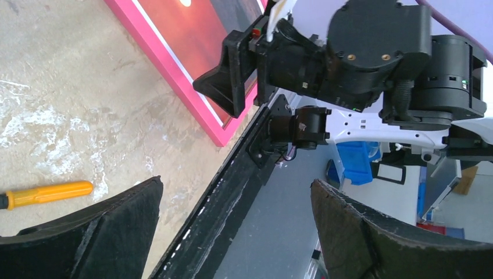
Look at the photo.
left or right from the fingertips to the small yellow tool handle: left
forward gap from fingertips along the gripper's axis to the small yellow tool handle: 2in
